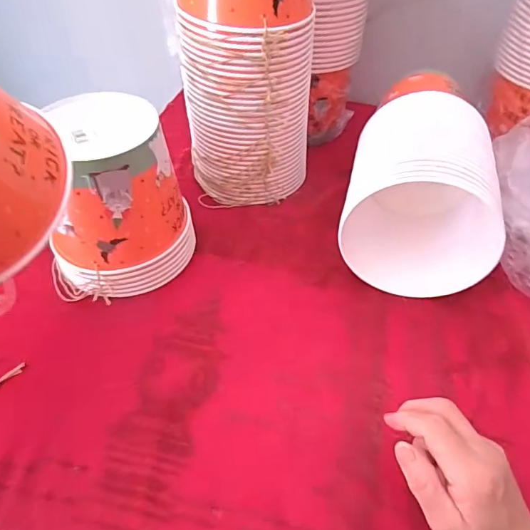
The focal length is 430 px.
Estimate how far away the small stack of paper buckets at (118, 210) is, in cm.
49.3
